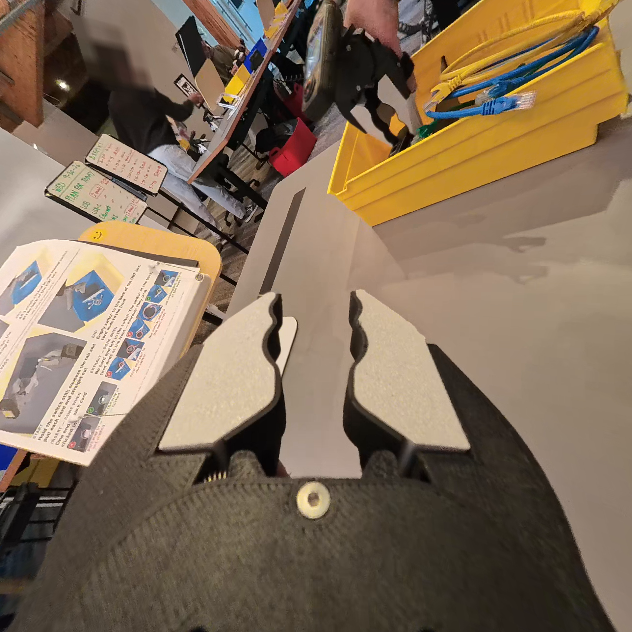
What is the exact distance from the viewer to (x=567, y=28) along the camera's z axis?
0.811 feet

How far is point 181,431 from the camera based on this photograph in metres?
0.07

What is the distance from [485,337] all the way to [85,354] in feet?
1.62

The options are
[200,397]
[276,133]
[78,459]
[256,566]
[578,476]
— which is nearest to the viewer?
[256,566]

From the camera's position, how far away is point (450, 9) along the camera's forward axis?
1.18 m

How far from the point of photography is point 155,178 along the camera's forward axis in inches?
59.07

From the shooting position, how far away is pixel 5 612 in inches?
109.27

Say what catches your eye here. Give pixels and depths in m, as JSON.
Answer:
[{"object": "grey worktop", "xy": [512, 342], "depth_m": 0.247}, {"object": "yellow bin", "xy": [461, 165], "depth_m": 0.311}, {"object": "seated person", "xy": [153, 119], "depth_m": 2.256}, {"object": "red bag", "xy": [294, 148], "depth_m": 2.485}, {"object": "illustrated instruction sheet", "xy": [77, 334], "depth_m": 0.372}]

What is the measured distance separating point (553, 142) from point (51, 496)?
3693mm

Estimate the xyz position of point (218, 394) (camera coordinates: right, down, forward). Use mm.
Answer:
(-27, 22, 74)

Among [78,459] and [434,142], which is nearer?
[434,142]

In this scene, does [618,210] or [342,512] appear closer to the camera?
[342,512]

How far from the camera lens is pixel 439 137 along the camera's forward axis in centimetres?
28.4

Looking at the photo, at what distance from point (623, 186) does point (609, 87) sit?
82 mm

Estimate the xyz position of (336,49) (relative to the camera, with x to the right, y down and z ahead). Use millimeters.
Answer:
(23, -303, 301)

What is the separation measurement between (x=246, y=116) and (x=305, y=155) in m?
0.62

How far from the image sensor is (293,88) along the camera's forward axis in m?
2.97

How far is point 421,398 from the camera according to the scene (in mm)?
73
